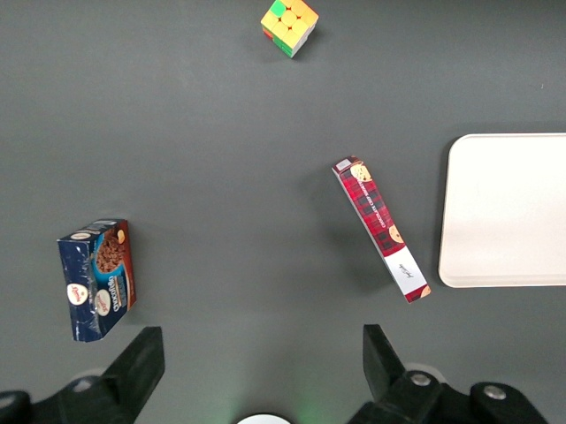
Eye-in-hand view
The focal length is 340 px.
Pixel 42,398 sits 26.0 in from the camera.
Pixel 324,58 is at a depth of 20.9 in.
The picture puts pixel 256,150 at a depth of 22.1 in.
Pixel 528,100 appears at a camera distance of 21.5 in.
The distance separating pixel 58,173 and pixel 324,58 is roughly 18.5 in.
Pixel 428,273 lies at roughly 24.1 in from the camera.
In camera coordinates, pixel 434,294 has a depth of 24.4 in.
